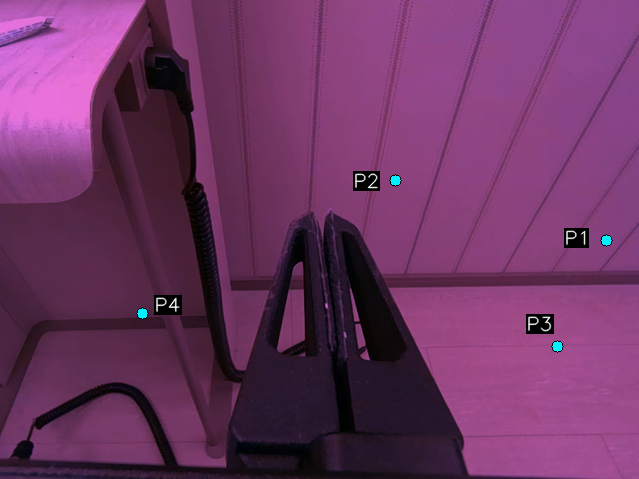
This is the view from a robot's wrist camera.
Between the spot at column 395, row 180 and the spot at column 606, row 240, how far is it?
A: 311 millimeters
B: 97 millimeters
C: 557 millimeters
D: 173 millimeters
C
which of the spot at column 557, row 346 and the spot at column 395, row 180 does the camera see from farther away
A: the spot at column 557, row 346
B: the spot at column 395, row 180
A
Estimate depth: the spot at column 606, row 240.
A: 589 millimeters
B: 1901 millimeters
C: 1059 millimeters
C
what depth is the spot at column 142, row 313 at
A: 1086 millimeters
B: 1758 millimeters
A
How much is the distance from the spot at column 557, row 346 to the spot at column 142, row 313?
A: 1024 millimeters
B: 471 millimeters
A
